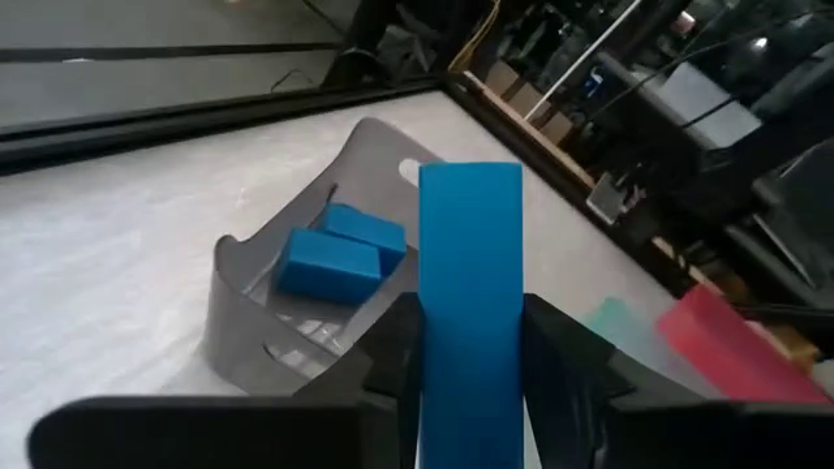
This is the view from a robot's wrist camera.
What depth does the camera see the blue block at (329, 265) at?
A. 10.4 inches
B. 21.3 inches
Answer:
A. 10.4 inches
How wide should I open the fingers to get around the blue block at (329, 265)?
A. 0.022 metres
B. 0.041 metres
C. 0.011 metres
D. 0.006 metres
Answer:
B. 0.041 metres
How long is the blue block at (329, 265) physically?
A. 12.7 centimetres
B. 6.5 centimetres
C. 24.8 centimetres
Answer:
B. 6.5 centimetres
